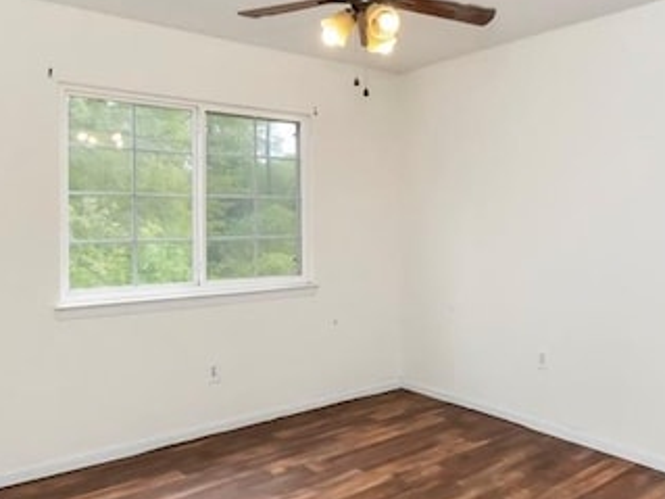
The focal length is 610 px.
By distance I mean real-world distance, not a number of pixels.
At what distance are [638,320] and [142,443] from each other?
311cm

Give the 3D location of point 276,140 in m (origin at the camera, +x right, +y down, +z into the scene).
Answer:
(-0.37, -0.80, 4.66)

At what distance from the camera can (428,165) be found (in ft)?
15.9

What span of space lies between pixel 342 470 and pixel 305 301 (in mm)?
1471

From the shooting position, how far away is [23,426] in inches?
147

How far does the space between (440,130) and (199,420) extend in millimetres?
2696

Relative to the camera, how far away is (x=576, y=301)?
12.0ft

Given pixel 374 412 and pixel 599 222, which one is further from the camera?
pixel 374 412

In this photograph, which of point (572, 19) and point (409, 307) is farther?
point (409, 307)

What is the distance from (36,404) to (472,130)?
3.21m

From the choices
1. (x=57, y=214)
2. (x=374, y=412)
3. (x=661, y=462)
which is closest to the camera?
(x=661, y=462)

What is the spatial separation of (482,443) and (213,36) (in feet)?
10.4

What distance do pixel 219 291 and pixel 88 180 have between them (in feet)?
3.40

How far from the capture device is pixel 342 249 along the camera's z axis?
4864mm

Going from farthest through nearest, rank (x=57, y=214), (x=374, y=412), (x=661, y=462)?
(x=374, y=412), (x=57, y=214), (x=661, y=462)

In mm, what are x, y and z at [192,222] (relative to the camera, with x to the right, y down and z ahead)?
(-884, -182, 4336)

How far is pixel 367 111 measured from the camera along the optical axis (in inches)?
194

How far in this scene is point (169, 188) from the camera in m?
4.26

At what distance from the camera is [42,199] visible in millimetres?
3778

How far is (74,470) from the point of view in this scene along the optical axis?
385cm

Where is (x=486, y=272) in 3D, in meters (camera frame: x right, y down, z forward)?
(1.14, 0.17, 4.34)

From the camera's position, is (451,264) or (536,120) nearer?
(536,120)

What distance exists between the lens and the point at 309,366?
4.70 m
